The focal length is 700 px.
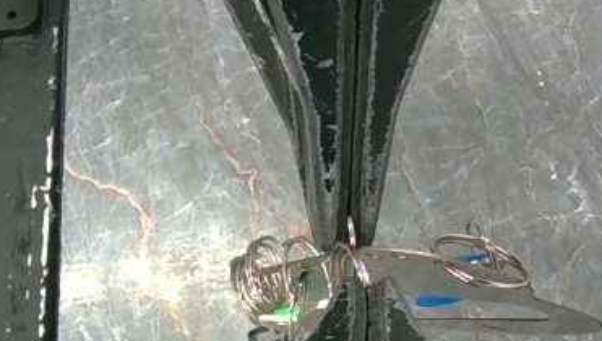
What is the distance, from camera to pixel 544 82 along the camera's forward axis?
419mm

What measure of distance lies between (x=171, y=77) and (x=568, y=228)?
0.255m

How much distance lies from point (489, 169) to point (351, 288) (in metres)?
0.285

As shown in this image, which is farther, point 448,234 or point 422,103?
point 422,103

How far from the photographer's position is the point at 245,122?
0.429 m

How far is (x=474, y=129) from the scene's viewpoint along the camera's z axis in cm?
41.3

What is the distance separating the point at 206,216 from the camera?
0.410 meters

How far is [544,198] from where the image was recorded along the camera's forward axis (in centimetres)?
39.2

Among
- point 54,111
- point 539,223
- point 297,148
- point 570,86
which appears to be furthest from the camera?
point 54,111

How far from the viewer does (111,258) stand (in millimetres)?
406

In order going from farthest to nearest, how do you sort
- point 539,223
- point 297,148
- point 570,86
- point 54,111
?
point 54,111
point 570,86
point 539,223
point 297,148

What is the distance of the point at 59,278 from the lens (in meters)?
0.407

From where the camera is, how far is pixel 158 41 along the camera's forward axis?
45.6 cm

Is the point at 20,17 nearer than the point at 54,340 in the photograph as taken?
No

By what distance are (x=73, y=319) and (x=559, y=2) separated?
0.348m

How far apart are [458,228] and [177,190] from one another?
16.3 centimetres

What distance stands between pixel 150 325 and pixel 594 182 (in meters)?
0.264

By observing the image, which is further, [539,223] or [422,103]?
[422,103]

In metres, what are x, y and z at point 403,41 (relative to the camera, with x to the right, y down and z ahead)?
(0.019, -0.024, 0.129)

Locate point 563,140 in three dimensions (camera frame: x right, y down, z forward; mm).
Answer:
(157, -18, 404)

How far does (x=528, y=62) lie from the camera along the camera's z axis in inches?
16.75

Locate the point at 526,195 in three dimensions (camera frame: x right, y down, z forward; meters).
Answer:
(0.131, 0.014, 0.394)

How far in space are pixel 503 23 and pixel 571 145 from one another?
91 mm
